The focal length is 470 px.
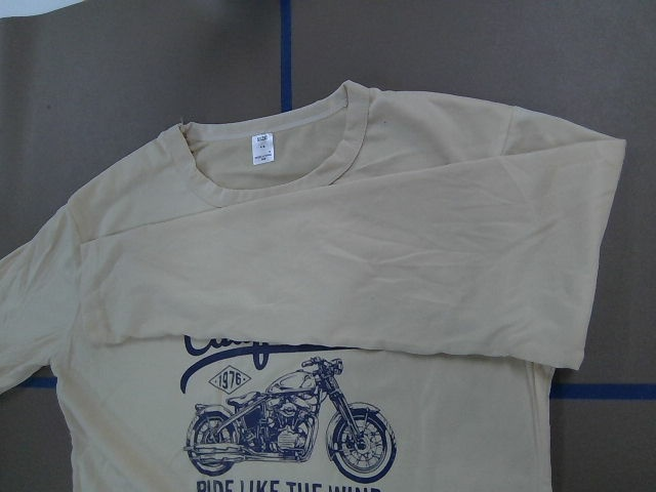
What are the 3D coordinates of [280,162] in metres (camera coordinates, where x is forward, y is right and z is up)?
(0.406, -0.042, 0.070)

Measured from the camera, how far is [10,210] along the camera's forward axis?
50.2cm

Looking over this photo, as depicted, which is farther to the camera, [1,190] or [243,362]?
[1,190]

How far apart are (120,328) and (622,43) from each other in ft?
1.521

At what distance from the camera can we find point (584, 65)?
1.115 feet

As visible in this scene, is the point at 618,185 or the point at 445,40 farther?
the point at 445,40

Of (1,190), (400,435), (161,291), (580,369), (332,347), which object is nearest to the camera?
(580,369)

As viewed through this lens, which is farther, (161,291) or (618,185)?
(161,291)

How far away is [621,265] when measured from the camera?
0.313 meters

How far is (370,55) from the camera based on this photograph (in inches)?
15.56

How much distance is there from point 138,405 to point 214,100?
0.281 metres

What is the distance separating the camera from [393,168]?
1.223 ft

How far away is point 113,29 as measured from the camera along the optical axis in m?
0.495

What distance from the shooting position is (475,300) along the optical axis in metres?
0.333

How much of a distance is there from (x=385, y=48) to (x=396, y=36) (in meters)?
0.013

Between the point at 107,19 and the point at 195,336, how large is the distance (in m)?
0.352

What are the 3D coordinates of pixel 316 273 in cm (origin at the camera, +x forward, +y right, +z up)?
(37.8, -1.0, -2.3)

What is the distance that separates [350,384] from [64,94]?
0.425 meters

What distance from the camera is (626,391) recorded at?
0.987 ft

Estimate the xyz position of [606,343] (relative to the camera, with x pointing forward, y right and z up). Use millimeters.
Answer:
(309, 181, -65)

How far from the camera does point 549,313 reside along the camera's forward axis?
12.18 inches

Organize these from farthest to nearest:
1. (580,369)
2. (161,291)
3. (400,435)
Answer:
(161,291) > (400,435) > (580,369)

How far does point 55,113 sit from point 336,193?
335 millimetres
